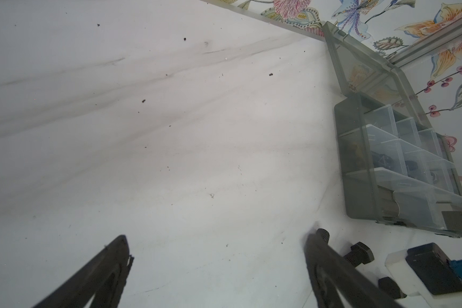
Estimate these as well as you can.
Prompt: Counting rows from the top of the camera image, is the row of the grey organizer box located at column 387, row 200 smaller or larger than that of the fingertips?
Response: The row number is smaller for the grey organizer box located at column 387, row 200.

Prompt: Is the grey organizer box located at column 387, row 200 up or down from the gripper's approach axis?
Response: You'd move down.

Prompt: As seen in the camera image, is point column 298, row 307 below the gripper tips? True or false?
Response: True.

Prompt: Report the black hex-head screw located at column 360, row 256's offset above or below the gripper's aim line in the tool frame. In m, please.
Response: Move 0.149 metres down.

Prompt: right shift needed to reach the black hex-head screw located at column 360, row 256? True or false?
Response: True.

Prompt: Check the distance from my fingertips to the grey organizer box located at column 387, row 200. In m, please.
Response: It's 0.391 metres.

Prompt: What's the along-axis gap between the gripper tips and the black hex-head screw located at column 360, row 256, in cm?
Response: Estimated 9.0 centimetres.

